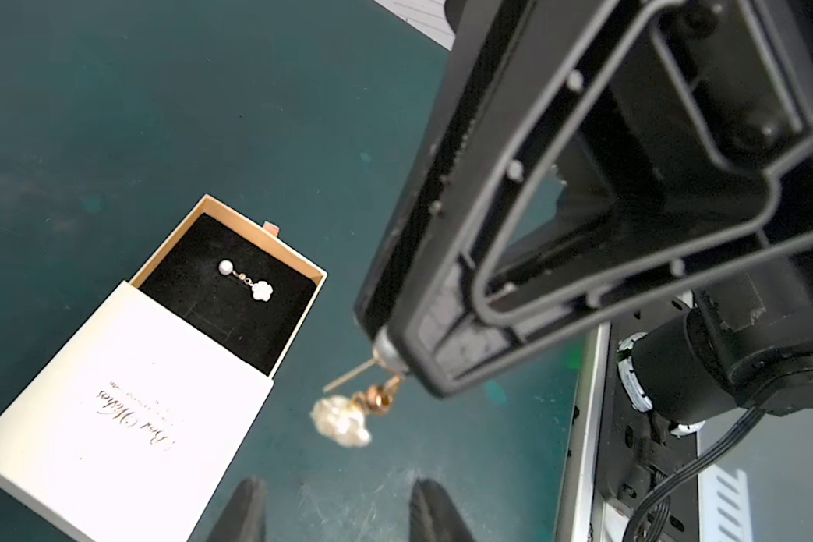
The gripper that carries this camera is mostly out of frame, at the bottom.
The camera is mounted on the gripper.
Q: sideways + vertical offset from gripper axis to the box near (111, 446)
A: 9.6 cm to the left, 9.2 cm down
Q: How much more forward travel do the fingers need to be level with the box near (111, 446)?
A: 9.2 cm
